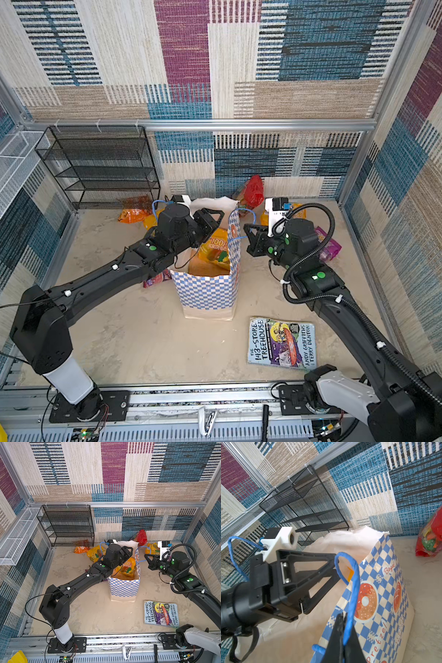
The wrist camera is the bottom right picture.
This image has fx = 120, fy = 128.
lens-to-spot at pixel <413, 449> distance	322 mm.
distant one of the spot at pixel <280, 510>, the spot at pixel <401, 526>	The spot at pixel <280, 510>.
the spot at pixel <414, 471> depth	356 mm.
depth reading for the spot at pixel <278, 611>	158 mm.
